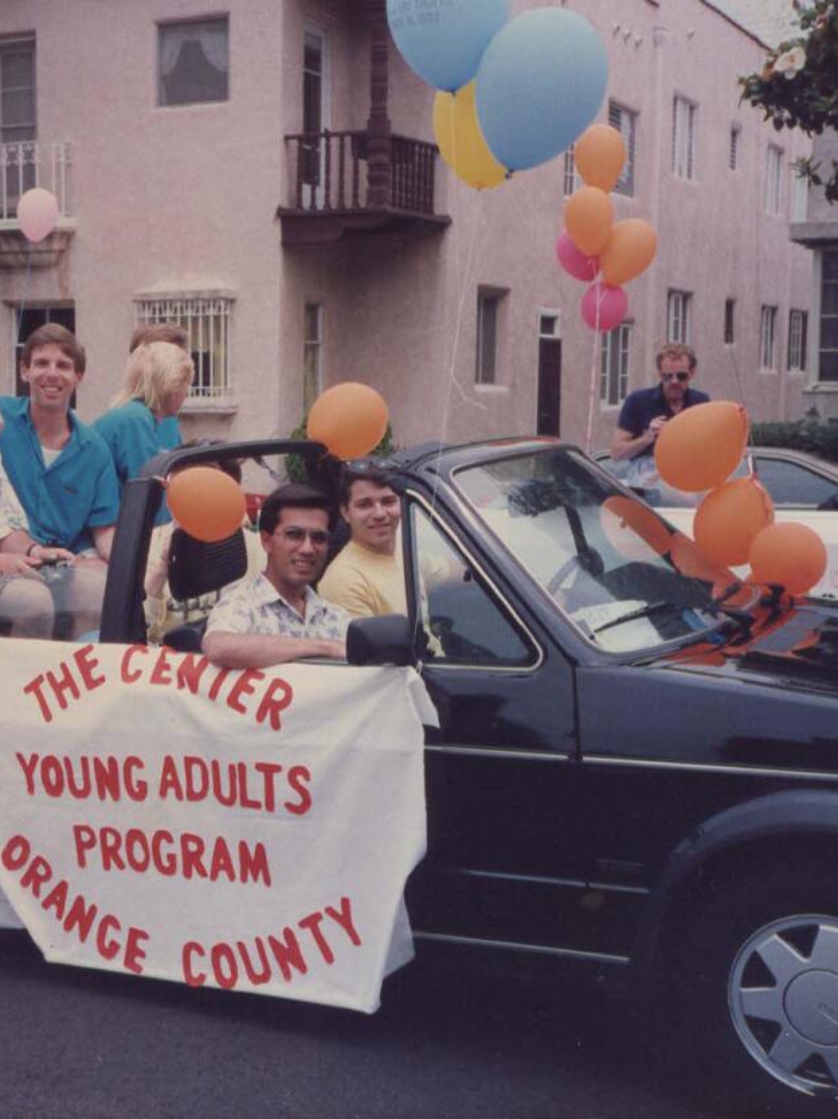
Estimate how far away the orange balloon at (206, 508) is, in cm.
447.3
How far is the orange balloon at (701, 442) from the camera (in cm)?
507.0
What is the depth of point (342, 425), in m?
4.965
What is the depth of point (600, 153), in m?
7.469
